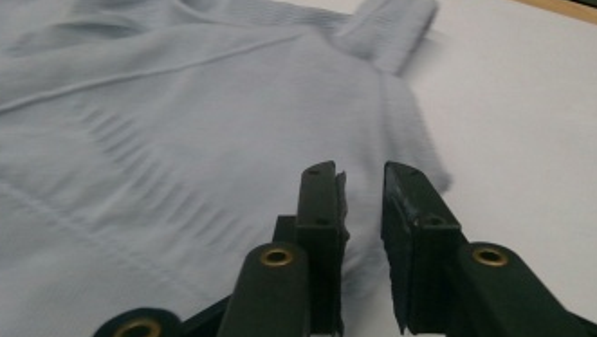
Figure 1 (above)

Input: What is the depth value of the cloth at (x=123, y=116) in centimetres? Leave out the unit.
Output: 20.4
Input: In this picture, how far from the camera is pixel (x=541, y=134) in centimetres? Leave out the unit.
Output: 22.0
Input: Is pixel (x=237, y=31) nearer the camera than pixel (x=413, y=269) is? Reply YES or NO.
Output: NO
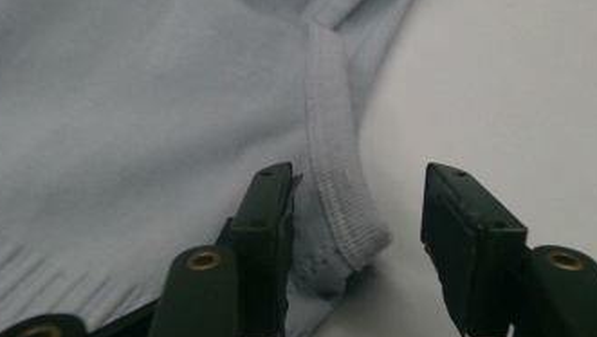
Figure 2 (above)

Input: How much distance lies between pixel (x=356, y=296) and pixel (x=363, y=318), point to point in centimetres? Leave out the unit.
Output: 1.1
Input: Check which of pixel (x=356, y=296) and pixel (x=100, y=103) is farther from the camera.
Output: pixel (x=100, y=103)
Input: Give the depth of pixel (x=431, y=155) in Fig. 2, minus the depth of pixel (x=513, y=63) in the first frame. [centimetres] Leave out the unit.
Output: -12.3
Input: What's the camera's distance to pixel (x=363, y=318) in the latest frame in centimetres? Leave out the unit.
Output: 11.6
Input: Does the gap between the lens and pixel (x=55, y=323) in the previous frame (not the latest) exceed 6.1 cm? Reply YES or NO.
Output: YES
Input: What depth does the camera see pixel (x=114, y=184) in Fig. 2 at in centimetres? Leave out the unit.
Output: 12.7
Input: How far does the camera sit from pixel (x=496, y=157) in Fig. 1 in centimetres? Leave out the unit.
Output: 20.5
